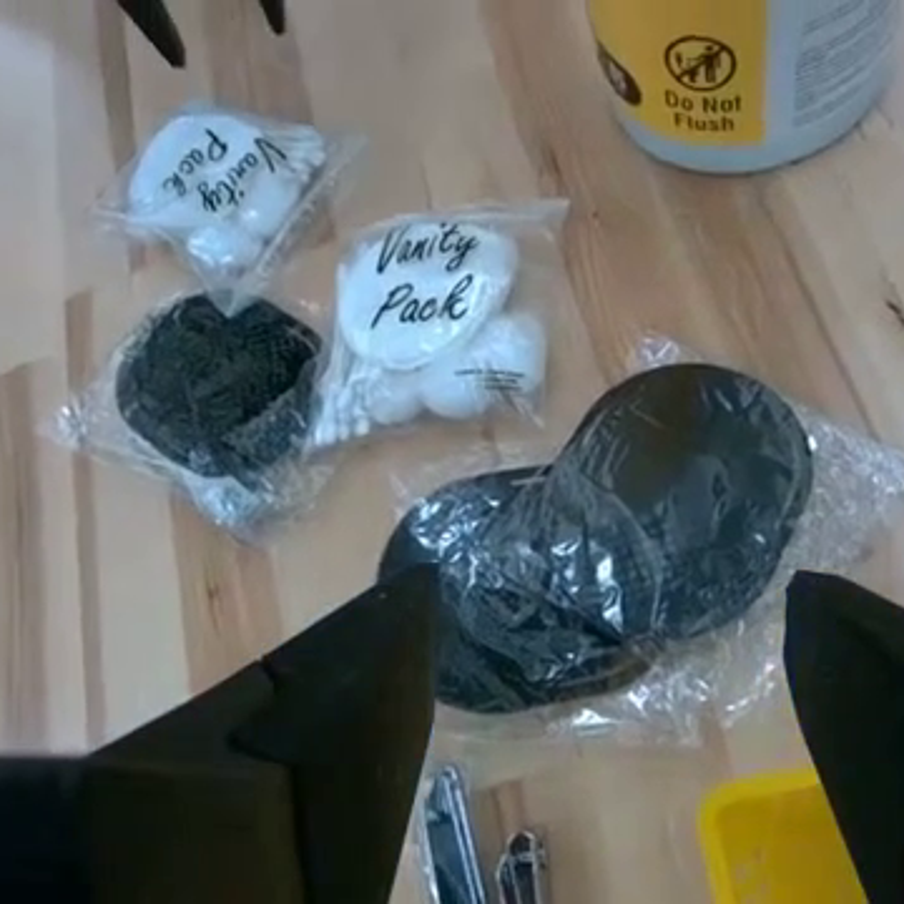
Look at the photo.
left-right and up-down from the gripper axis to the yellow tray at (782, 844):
5.9 centimetres to the right, 12.7 centimetres down
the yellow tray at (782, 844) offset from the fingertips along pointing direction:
7.9 centimetres
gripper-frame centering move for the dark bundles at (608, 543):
1.2 centimetres to the right, 5.7 centimetres down
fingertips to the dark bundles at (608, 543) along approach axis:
12.7 centimetres
